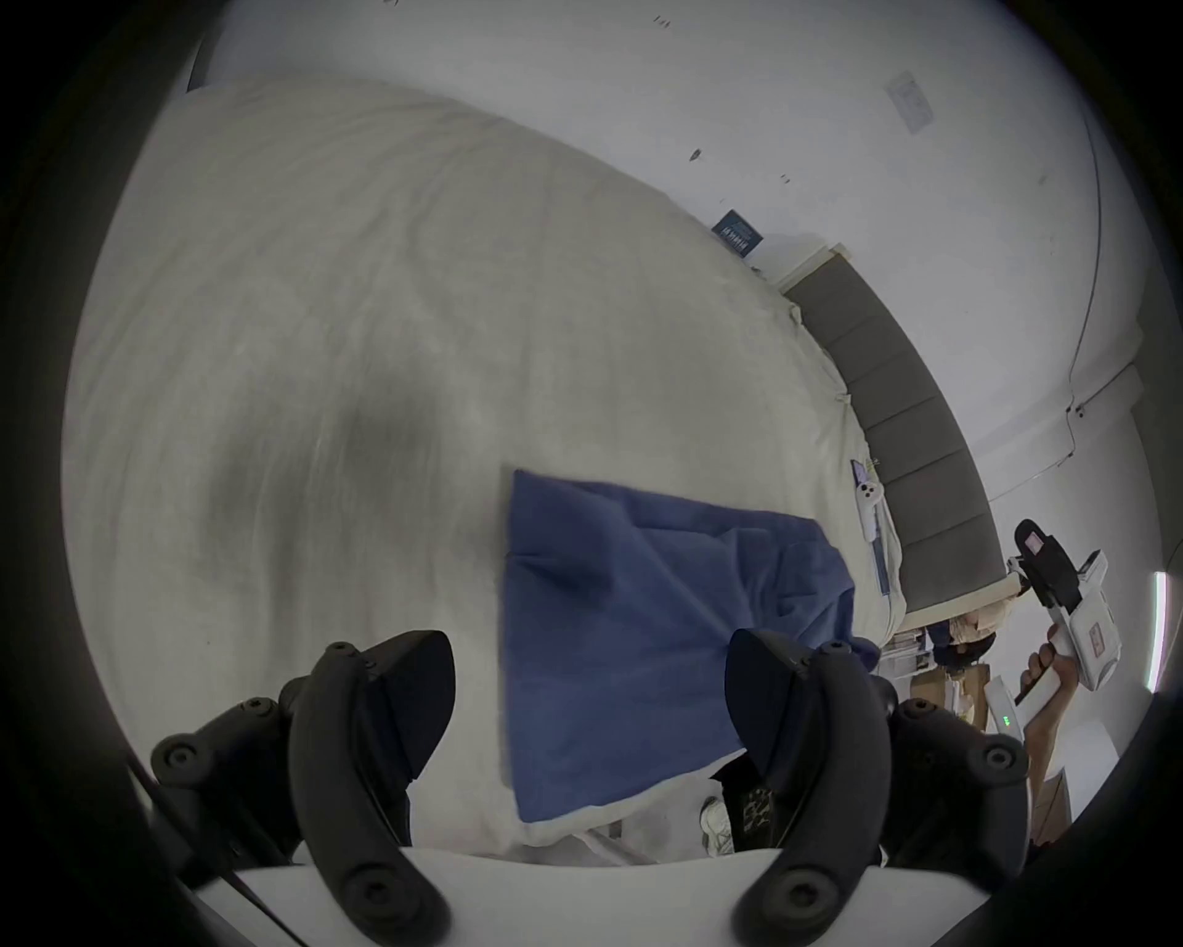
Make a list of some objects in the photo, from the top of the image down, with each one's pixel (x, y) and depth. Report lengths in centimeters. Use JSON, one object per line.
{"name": "dark blue box", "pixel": [735, 232], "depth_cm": 93.7}
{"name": "blue folded cloth", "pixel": [623, 607], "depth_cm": 19.3}

